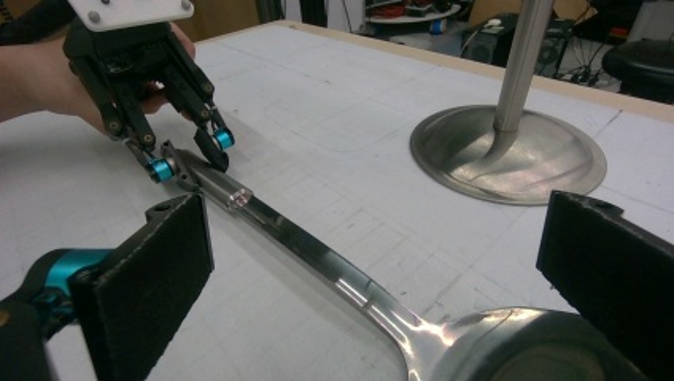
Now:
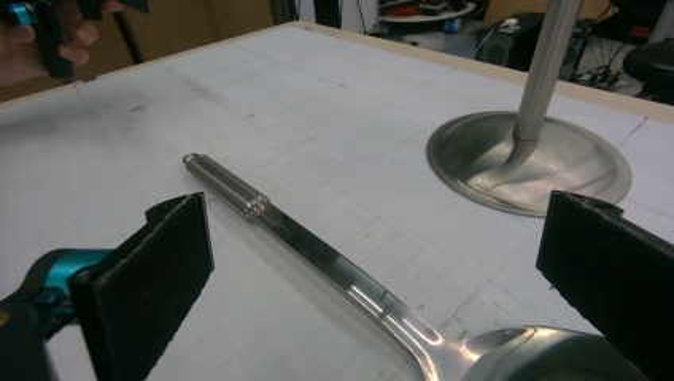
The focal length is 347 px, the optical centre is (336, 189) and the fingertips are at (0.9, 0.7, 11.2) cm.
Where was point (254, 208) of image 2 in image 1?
[236, 201]
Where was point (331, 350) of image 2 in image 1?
[314, 337]
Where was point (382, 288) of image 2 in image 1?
[366, 277]
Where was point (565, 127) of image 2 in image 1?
[544, 120]
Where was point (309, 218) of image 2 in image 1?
[293, 210]
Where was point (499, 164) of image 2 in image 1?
[481, 155]
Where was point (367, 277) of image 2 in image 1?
[351, 265]
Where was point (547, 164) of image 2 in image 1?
[526, 154]
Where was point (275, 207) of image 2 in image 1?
[259, 200]
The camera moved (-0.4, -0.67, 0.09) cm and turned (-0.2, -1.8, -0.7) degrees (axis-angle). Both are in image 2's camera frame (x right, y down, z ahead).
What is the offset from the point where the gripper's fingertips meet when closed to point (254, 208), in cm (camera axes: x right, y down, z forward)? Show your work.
Same point in image 1: (236, 201)
Lens distortion: small
Without the rotation = (236, 201) rotated by (0.2, 1.8, 0.7) degrees = (248, 199)
Shift in y = 199 - 208 = -9 px, too small to triangulate
Depth by eye ≈ 23.4 cm
Right of the camera = (x - centre x) * depth / focal length = (254 - 336) * 23.4 / 347 = -5.5 cm
Down from the camera = (y - centre y) * depth / focal length = (208 - 189) * 23.4 / 347 = 1.3 cm
From the fingertips = (right, down, depth) - fingertips = (-5.5, 1.3, 23.4) - (0.9, 0.7, 11.2) = (-6.4, 0.6, 12.2) cm
Between the fingers? no
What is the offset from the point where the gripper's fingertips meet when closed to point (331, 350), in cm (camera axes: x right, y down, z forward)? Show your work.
Same point in image 1: (314, 337)
Lens distortion: small
Without the rotation = (314, 337) rotated by (0.2, 1.8, 0.7) degrees = (323, 335)
Shift in y = 335 - 350 = -15 px
Pixels from centre = 335 - 189 = 146 px
Depth = (focal length * move down - pixels from centre * move ahead) / shift = (347 * (-0.67) - 146 * 0.09) / (-15) = (-232.49 - 13.14) / (-15) = -245.63 / (-15) = 16.4 cm
Right of the camera = (x - centre x) * depth / focal length = (331 - 336) * 16.4 / 347 = -0.2 cm
Down from the camera = (y - centre y) * depth / focal length = (350 - 189) * 16.4 / 347 = 7.6 cm
From the fingertips = (right, down, depth) - fingertips = (-0.2, 7.6, 16.4) - (0.9, 0.7, 11.2) = (-1.1, 6.9, 5.2) cm
Between the fingers? no
